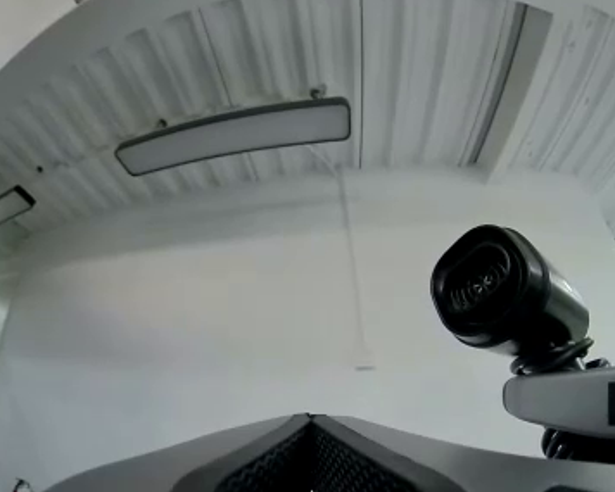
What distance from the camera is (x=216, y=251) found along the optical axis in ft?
4.871

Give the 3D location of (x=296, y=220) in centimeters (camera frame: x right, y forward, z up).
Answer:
(-6.6, 152.9, 15.3)

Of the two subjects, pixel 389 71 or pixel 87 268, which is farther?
pixel 87 268

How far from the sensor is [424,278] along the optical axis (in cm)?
122.0

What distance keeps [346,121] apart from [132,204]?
1.759 metres

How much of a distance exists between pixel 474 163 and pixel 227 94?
1614 millimetres

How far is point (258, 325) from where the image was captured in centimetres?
119.8

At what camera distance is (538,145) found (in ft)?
4.591

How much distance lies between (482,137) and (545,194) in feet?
1.990

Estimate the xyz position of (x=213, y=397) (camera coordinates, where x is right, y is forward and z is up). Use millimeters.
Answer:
(-436, 1024, -683)

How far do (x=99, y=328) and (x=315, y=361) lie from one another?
1.347 m

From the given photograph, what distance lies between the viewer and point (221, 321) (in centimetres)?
123.1

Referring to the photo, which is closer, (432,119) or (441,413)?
(441,413)

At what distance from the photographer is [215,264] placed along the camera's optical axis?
143.1 cm

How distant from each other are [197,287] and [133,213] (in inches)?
39.10

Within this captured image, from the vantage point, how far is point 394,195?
1.541 m

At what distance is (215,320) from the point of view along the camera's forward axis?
124.1 centimetres

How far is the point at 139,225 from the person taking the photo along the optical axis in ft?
5.669

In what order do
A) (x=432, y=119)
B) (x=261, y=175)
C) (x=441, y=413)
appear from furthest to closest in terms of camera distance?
(x=261, y=175) → (x=432, y=119) → (x=441, y=413)

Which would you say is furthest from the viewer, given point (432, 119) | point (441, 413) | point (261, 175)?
point (261, 175)

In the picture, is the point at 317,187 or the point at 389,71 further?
the point at 317,187

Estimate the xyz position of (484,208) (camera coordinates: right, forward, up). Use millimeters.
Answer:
(1070, 1421, 259)

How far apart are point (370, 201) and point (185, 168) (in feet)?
4.009
